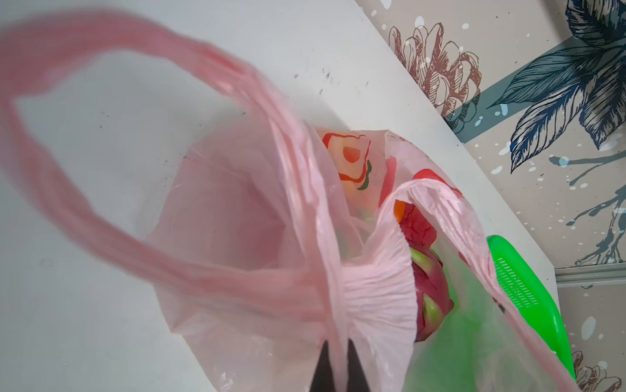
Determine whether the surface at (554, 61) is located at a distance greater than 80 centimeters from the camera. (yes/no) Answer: no
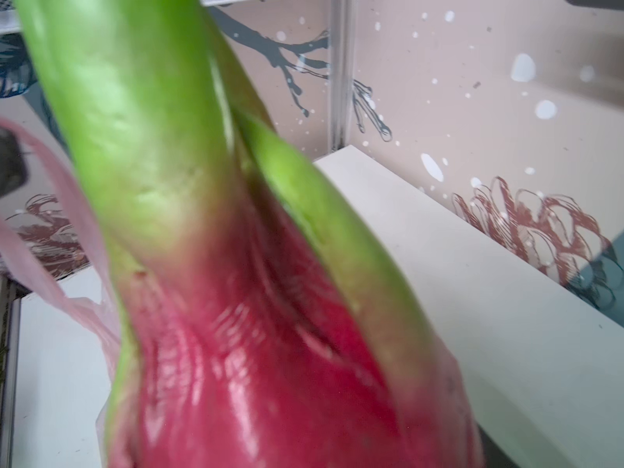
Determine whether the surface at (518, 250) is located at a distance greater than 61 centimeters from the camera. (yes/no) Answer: no
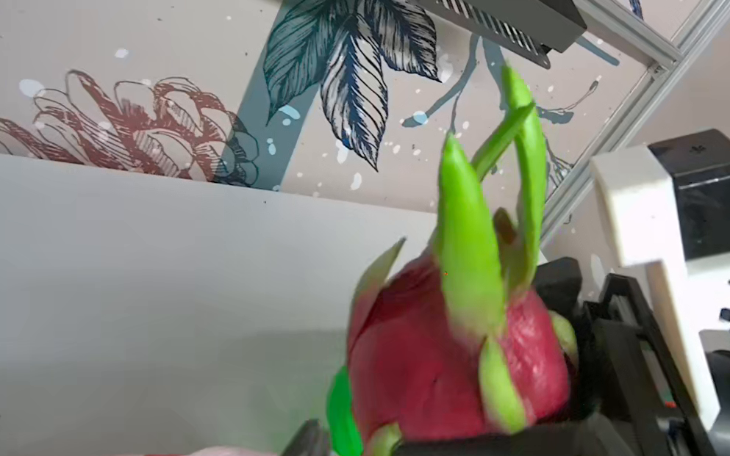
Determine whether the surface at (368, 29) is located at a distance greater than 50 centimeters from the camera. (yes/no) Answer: yes
